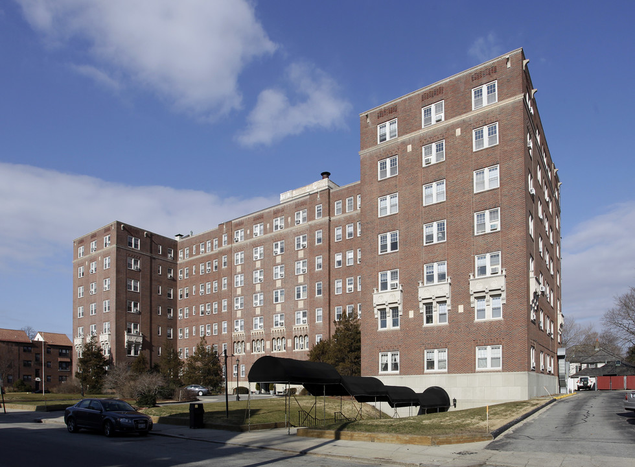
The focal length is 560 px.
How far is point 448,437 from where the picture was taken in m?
20.1

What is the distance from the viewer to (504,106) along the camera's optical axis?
1630 inches

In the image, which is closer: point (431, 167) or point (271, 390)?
point (431, 167)

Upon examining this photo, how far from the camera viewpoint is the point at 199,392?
62125 millimetres

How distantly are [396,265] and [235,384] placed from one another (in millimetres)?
37338

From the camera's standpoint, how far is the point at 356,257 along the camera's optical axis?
63.4 m

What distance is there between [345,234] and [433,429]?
1723 inches

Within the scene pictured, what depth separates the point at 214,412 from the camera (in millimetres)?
35781

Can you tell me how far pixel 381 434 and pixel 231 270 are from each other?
5959 centimetres

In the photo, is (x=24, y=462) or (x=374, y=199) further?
(x=374, y=199)

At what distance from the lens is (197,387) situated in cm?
6331

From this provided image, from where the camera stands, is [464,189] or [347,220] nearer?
[464,189]

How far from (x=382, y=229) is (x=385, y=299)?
19.4 feet

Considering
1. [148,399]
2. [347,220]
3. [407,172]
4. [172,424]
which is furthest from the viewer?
[347,220]

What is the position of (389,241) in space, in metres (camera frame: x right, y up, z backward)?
(5.98, -0.68, -46.44)

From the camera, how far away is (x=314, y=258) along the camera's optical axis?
223 feet

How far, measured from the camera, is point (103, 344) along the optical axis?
77375 mm

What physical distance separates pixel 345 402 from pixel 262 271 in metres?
34.2

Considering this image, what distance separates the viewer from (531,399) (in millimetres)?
37156

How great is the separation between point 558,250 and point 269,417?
143 ft

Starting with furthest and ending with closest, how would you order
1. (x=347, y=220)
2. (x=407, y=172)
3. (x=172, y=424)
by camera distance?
(x=347, y=220) > (x=407, y=172) > (x=172, y=424)

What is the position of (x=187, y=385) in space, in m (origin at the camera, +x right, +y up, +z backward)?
(-15.60, -18.25, -66.75)

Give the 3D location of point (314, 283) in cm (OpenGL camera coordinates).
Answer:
(-35, -606, -6712)
